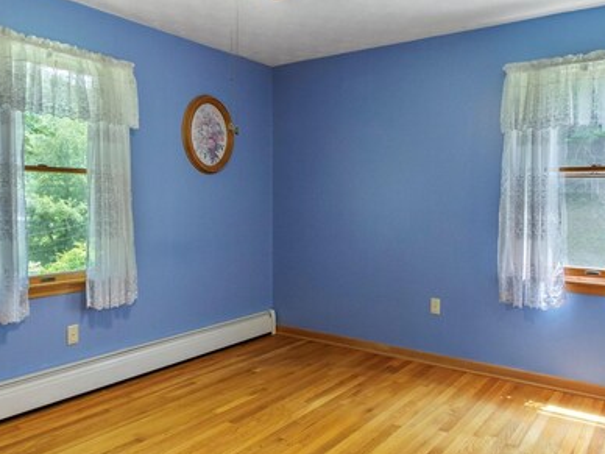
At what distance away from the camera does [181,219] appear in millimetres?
4000

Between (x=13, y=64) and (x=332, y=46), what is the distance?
2.34 meters

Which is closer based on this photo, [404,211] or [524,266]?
[524,266]

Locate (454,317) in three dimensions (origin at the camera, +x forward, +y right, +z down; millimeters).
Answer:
(3772, 1158, 674)

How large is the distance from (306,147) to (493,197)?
1779 mm

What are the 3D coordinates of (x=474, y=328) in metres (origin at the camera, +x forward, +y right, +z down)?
(3.68, 1.28, 0.74)

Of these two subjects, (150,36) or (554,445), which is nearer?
(554,445)

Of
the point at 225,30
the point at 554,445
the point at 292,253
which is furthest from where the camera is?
the point at 292,253

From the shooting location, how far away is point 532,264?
3.28 meters

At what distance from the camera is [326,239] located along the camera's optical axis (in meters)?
4.48

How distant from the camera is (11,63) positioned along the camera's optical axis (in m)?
2.83

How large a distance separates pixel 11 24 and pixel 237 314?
278 centimetres

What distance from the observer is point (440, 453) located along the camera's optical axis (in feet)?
8.42

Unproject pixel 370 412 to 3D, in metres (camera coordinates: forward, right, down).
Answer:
(3.05, 0.41, 1.10)

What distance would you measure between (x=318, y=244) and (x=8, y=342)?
8.04ft

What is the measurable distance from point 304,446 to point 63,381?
63.8 inches

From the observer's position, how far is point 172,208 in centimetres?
392

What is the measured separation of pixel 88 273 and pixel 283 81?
2494mm

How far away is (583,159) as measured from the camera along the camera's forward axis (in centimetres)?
317

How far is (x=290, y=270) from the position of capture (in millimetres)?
4754

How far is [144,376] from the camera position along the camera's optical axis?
3.70 meters

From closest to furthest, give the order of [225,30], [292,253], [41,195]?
1. [41,195]
2. [225,30]
3. [292,253]

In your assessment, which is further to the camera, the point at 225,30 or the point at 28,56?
the point at 225,30
